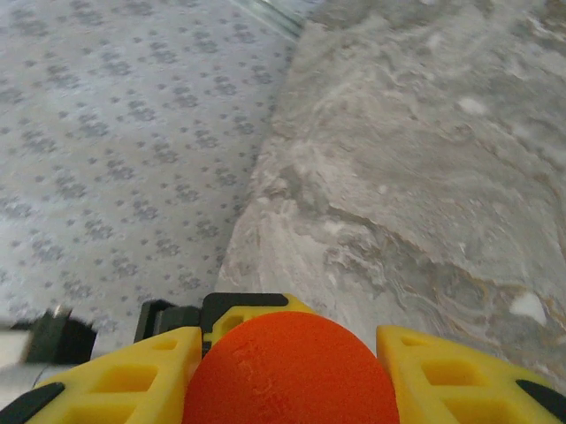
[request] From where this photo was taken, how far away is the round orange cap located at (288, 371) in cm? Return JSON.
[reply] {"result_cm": 8}
